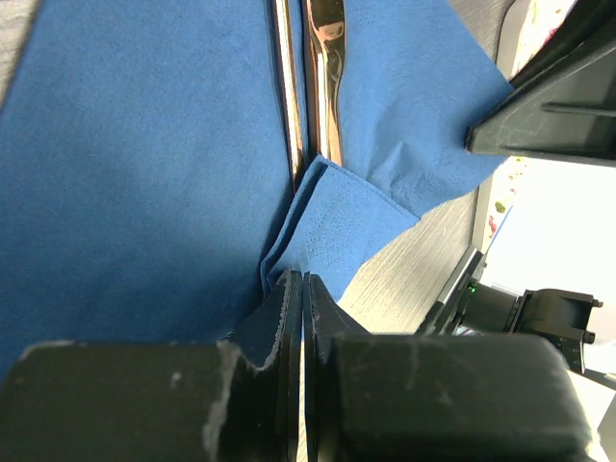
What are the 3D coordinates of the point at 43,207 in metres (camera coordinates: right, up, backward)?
(-0.053, 0.005, -0.074)

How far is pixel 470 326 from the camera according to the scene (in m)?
0.488

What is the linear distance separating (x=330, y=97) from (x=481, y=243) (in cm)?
40.3

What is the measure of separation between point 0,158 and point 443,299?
430mm

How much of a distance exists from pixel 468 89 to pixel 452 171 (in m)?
0.041

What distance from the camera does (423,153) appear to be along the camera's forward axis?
18.3 cm

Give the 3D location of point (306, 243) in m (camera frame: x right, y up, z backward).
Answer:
(-0.001, -0.004, -0.147)

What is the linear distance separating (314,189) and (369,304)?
0.128m

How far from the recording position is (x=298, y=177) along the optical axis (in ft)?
0.440

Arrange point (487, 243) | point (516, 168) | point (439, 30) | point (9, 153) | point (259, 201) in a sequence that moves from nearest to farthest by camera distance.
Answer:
point (9, 153), point (259, 201), point (439, 30), point (487, 243), point (516, 168)

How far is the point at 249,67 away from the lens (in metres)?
0.105

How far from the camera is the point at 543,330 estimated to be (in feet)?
1.356

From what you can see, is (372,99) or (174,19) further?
(372,99)

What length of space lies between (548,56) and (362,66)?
0.347ft

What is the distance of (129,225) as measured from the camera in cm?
9.1

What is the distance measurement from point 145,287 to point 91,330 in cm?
1.6

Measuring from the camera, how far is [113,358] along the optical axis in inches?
1.29

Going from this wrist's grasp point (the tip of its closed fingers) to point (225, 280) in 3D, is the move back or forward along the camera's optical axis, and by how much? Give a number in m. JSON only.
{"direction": "back", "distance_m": 0.025}

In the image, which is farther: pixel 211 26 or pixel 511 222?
pixel 511 222

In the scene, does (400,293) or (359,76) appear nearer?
(359,76)

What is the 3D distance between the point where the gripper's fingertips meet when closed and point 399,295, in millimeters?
166

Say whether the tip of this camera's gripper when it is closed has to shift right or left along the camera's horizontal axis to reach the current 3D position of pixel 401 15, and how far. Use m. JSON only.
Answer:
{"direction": "right", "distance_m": 0.039}

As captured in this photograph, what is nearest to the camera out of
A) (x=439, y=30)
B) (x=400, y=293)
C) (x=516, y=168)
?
(x=439, y=30)

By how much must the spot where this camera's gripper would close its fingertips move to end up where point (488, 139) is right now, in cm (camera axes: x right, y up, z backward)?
(9.0, 6.3, -3.1)

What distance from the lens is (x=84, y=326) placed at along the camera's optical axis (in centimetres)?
8.9

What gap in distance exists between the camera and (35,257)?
0.076 m

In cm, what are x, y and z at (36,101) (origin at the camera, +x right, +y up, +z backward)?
(-5.0, 2.4, -6.8)
